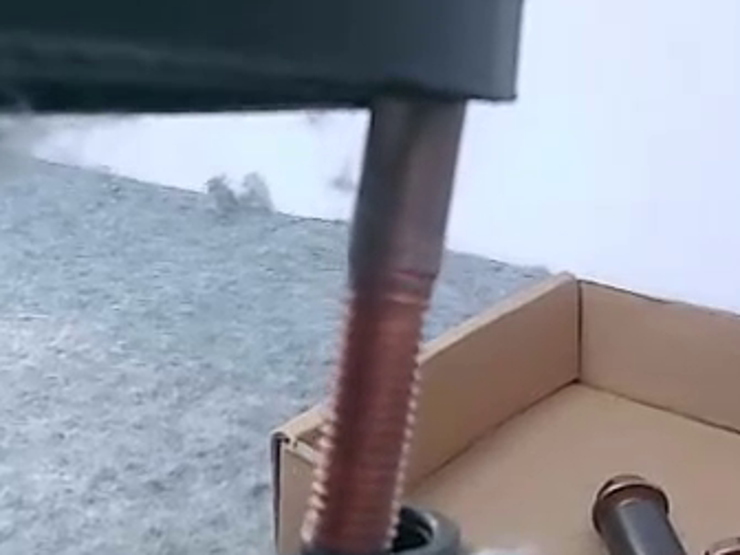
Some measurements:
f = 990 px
(1) Camera distance of the spot at column 723, row 430? Use a full sentence.
Solution: The spot at column 723, row 430 appears at a camera distance of 31.5 cm.
(2) Camera distance of the spot at column 606, row 12? Use a full sentence.
Solution: The spot at column 606, row 12 appears at a camera distance of 41.4 cm.
(3) Camera distance of the spot at column 212, row 476? Use a full sentence.
Solution: The spot at column 212, row 476 appears at a camera distance of 29.0 cm.
